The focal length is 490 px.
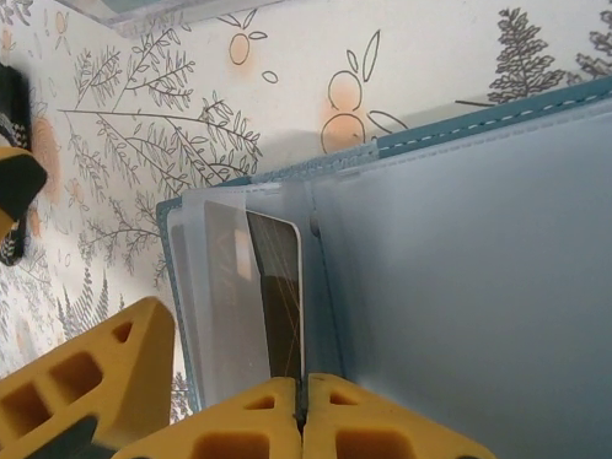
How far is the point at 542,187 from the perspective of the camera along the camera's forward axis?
7.8 cm

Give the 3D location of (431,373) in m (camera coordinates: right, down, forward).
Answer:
(0.025, 0.029, 0.098)

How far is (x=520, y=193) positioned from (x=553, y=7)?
0.029 meters

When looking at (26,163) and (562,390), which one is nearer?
(562,390)

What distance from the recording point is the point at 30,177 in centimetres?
17.2

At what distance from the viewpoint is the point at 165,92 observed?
0.523 ft

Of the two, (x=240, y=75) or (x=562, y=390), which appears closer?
(x=562, y=390)

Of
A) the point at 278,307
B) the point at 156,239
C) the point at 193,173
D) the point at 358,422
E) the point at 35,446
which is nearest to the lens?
the point at 358,422

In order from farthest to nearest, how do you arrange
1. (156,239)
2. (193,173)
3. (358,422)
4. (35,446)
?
(156,239)
(193,173)
(35,446)
(358,422)

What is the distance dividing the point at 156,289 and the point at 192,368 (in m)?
0.045

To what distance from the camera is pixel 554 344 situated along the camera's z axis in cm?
8.2

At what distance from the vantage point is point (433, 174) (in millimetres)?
92

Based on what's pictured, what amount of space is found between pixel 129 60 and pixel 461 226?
0.139m

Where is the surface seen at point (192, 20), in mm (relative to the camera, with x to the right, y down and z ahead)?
(-34, -62, 142)

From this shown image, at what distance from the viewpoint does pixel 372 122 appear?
0.102 metres

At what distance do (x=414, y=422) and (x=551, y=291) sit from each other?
0.032 meters

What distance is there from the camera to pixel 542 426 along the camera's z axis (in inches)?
3.35

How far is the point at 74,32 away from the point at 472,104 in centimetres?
18.6

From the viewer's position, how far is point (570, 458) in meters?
0.083

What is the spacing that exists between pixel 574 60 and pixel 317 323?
0.234ft

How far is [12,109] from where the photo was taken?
0.863 feet

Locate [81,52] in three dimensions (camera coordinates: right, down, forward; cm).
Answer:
(-9.5, -7.5, 20.3)
